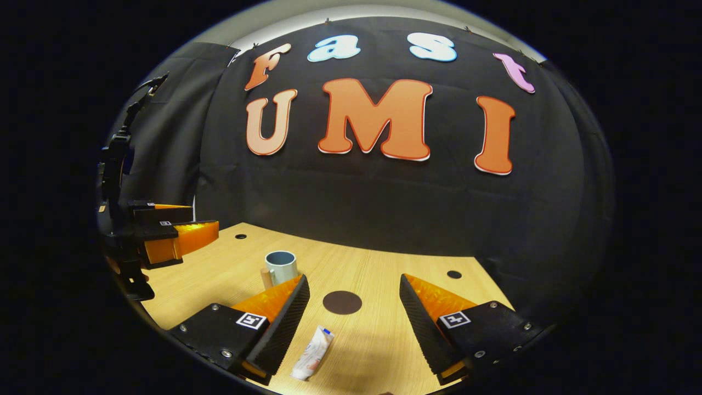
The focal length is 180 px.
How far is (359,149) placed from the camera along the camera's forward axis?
52.4cm

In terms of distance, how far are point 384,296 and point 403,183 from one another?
1.213ft

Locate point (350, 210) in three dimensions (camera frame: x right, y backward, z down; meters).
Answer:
(-0.009, -0.605, 0.033)

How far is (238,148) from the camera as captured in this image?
0.667 m

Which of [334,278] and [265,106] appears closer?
[334,278]

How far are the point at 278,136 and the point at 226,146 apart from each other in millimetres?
337

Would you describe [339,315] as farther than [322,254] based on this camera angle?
No

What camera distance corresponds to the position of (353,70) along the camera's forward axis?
439mm

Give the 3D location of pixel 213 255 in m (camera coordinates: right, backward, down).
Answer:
(-0.477, -0.426, 0.206)

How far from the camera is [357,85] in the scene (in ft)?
1.482

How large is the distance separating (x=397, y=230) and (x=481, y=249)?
35.4 centimetres

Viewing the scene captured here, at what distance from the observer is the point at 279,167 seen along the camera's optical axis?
0.633 meters

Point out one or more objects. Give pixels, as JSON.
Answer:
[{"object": "tube", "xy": [312, 354]}]

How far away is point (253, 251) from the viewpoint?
52.4 centimetres

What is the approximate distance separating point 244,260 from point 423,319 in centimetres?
56.2

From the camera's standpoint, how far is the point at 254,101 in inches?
22.67

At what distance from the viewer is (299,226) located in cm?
69.2

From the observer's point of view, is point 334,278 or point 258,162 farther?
point 258,162
